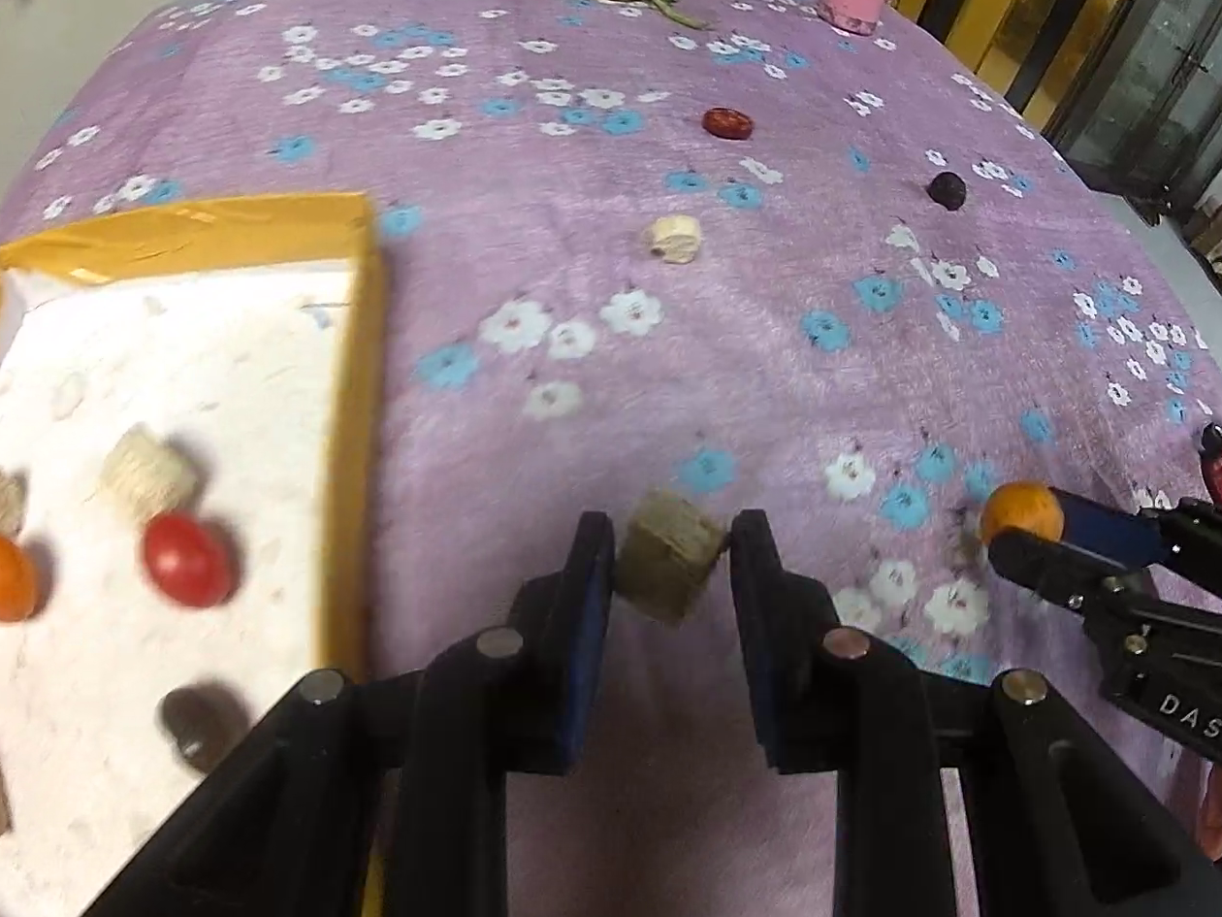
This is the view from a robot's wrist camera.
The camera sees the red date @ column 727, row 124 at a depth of 0.32 m.
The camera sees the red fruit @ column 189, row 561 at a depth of 0.12 m.
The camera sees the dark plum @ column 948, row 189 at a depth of 0.34 m.
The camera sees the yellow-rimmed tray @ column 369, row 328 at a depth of 0.18 m.
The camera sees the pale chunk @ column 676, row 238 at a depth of 0.25 m.
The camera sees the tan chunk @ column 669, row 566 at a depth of 0.11 m.
